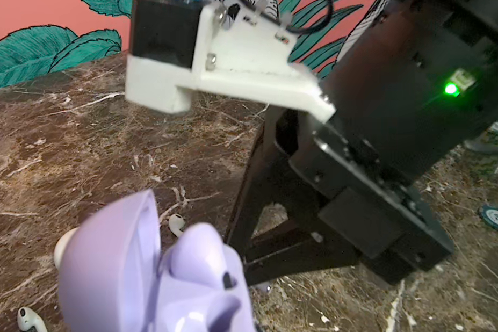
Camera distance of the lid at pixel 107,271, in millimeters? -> Close to 65 millimeters.
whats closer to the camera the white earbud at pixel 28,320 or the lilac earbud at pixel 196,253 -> The lilac earbud is the nearer one.
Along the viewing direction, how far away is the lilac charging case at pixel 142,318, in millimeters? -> Estimated at 69 millimeters.
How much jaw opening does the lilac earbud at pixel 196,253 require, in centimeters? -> The lilac earbud at pixel 196,253: about 1.3 centimeters.
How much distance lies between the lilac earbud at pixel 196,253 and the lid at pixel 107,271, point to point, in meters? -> Straight line: 0.025 meters.
